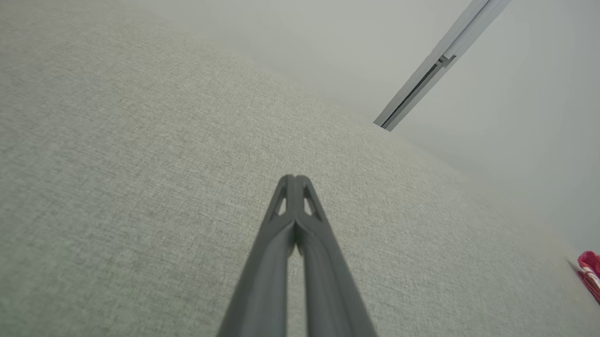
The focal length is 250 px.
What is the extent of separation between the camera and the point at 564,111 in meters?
0.639

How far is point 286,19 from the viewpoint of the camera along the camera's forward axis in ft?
1.960

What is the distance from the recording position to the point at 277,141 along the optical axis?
0.242 m

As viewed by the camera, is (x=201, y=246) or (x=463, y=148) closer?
(x=201, y=246)

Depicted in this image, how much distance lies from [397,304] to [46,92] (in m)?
0.291

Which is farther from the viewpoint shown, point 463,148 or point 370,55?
point 463,148

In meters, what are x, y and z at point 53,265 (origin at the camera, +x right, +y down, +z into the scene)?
(-0.113, 0.045, 0.111)

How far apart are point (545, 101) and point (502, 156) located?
0.618 feet

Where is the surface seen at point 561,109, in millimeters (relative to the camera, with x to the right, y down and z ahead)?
(711, -161, 636)

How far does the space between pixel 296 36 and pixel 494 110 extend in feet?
1.897

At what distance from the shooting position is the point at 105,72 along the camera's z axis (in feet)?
0.681

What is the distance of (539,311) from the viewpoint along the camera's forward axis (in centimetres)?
24.9

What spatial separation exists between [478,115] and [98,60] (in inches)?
32.69

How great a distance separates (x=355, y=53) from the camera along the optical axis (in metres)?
0.629

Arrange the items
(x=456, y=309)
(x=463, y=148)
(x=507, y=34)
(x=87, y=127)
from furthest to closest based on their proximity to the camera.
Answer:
(x=463, y=148) → (x=507, y=34) → (x=456, y=309) → (x=87, y=127)

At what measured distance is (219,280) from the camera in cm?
13.7

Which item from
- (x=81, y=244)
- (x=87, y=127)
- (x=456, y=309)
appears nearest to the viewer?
(x=81, y=244)

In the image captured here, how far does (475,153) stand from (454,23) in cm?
40.0

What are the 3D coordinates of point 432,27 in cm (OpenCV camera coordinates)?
(31.2, -33.3, 56.9)

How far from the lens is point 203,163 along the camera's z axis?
0.184m

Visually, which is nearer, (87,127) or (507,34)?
(87,127)

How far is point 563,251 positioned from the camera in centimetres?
40.1

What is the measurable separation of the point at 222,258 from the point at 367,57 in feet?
2.065
